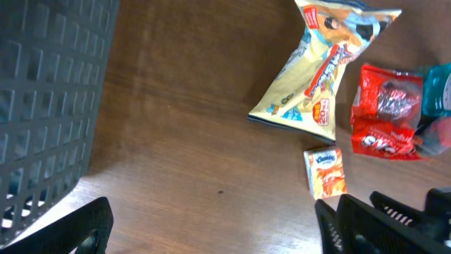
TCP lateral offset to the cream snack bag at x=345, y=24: 14.3 cm right
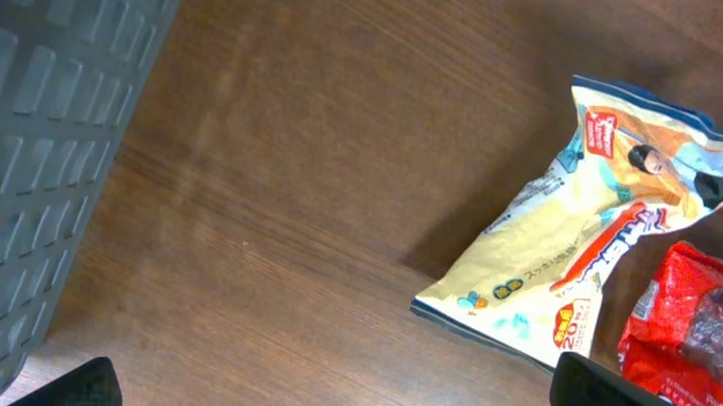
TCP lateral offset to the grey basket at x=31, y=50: 11.0 cm left
